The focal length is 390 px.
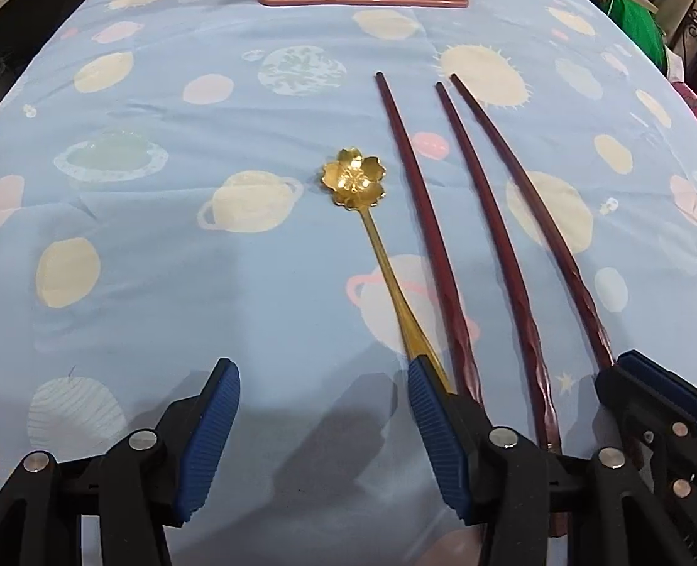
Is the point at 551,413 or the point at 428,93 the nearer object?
the point at 551,413

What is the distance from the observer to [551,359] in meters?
0.144

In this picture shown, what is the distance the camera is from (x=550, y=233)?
0.551ft

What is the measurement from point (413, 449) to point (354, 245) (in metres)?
0.082

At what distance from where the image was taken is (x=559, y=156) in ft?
0.638

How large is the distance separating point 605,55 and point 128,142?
1.388ft

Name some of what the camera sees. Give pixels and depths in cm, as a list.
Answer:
- gold spoon [383, 257]: 15.6 cm

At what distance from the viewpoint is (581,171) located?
0.193 m

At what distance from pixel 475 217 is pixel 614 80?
253 mm

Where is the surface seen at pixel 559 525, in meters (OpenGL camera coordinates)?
(0.083, -0.095, -0.112)

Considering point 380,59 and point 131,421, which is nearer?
point 131,421

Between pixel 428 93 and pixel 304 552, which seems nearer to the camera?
pixel 304 552

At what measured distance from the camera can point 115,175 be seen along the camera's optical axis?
159 millimetres

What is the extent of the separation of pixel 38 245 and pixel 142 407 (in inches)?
3.81

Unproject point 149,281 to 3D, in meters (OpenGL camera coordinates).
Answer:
(-0.079, 0.000, -0.140)

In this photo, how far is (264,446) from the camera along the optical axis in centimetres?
12.1

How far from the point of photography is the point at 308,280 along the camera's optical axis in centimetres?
14.8

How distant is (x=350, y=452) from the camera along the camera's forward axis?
0.123 metres
